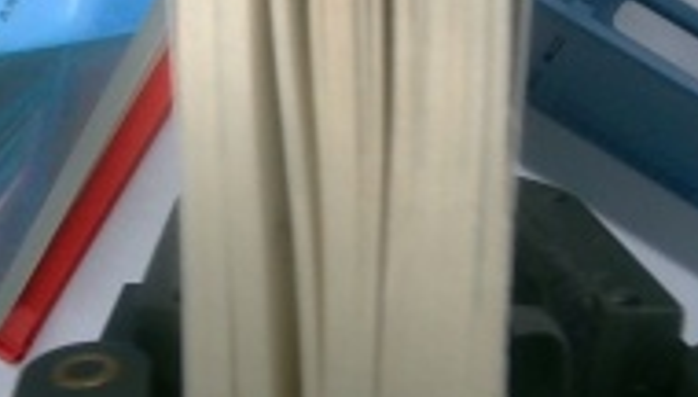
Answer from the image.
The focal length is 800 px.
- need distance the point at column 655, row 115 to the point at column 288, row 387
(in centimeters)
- Straight-line distance, the point at column 655, row 115 to the point at column 288, row 387: 21.7 cm.
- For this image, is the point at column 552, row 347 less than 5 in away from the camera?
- Yes.
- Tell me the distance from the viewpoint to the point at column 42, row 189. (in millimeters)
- Relative to the camera, the point at column 42, row 189 sits at a depth of 278 mm.
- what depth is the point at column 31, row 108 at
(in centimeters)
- The range from the camera to the point at column 31, row 108 is 28.0 cm.
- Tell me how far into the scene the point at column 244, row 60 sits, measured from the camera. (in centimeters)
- The point at column 244, row 60 has a depth from the camera of 6.5 cm.
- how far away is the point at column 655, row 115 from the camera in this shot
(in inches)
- The point at column 655, row 115 sits 10.1 in from the camera.
